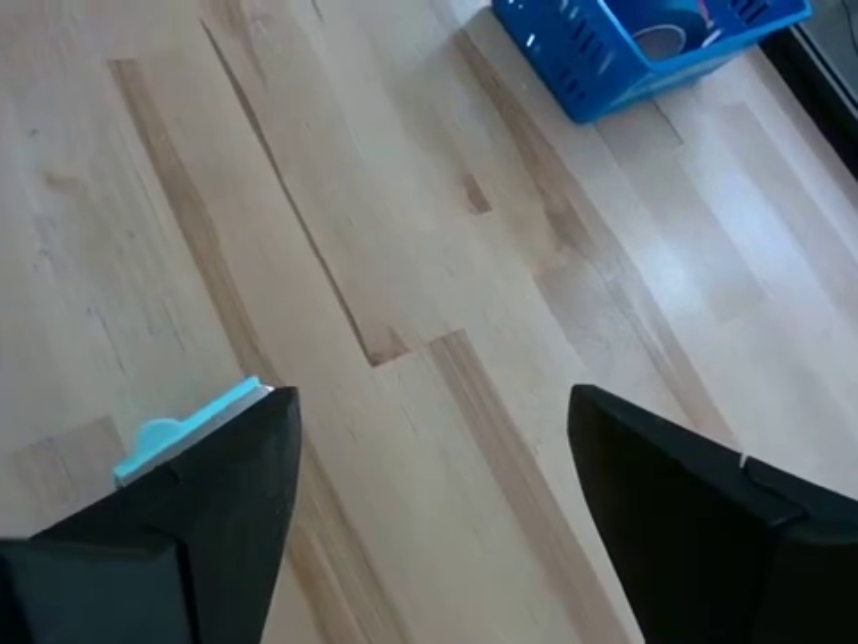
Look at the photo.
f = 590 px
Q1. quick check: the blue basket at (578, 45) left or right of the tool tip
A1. Right.

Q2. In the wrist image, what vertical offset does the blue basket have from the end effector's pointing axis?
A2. 0.081 m up relative to the gripper axis.

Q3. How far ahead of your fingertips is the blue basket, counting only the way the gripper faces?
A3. It's 0.207 m.

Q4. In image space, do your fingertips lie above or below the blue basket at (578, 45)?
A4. In the frame, the fingertips are below the blue basket at (578, 45).

